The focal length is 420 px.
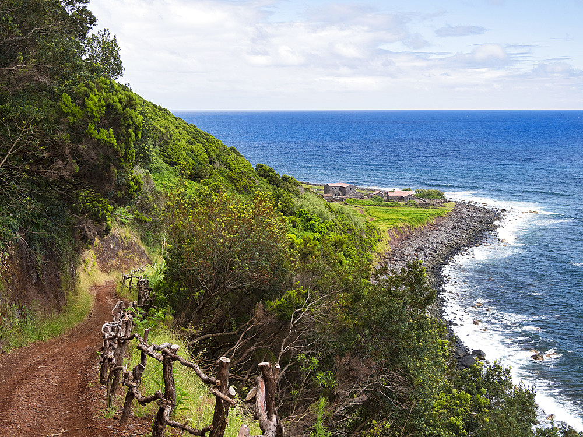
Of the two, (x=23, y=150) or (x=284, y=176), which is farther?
(x=284, y=176)

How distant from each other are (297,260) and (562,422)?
21.2m

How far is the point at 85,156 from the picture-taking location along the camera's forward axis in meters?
15.6

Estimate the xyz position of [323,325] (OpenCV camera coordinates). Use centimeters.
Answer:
(114, 377, 1464)

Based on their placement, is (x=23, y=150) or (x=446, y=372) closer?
(x=23, y=150)

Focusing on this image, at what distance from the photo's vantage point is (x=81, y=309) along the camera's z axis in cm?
1647

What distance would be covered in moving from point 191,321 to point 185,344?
1343 mm

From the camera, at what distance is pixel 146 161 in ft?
73.6

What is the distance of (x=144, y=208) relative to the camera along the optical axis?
2842 cm

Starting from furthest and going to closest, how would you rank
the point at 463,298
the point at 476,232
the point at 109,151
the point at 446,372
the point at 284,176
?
1. the point at 476,232
2. the point at 284,176
3. the point at 463,298
4. the point at 446,372
5. the point at 109,151

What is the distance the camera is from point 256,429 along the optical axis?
30.5 ft

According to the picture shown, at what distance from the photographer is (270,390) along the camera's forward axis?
5.57 metres

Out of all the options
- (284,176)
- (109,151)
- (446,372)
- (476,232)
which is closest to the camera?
(109,151)

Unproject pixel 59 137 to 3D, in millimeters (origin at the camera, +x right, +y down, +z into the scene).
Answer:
(-8040, -2801, 14414)

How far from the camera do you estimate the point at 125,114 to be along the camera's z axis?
57.0ft

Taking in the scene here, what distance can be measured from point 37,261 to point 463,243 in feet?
196

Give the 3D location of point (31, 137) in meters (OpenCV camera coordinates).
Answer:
(-8.59, -2.67, 13.74)

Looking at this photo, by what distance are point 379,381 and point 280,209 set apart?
2623 cm

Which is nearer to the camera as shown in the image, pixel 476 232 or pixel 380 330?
pixel 380 330

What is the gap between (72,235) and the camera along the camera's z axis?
58.3 ft

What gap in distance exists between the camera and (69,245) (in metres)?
17.1

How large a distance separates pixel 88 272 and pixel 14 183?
7742mm

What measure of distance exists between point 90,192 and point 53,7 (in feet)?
22.5
